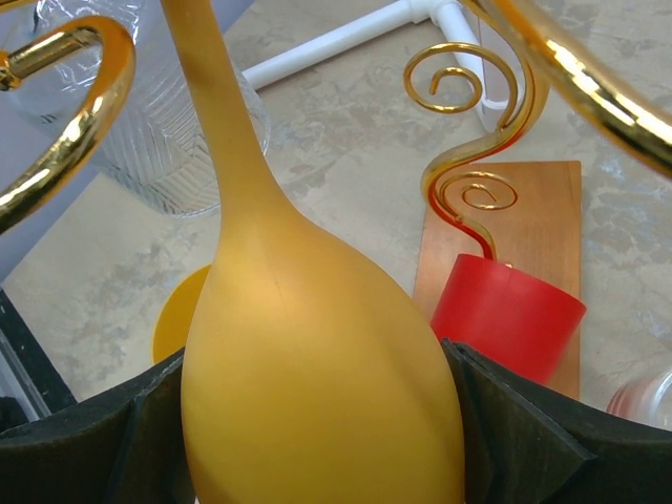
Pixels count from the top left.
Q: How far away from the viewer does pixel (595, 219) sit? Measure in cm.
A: Maybe 35.9 centimeters.
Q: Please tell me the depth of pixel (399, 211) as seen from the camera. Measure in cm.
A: That's 42.5 centimeters.
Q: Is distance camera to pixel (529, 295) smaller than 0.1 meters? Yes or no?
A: No
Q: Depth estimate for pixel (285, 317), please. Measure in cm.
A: Close to 8.5 centimeters.
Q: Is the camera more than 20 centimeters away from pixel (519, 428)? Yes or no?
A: No
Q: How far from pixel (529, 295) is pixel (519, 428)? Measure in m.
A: Straight line: 0.185 meters.
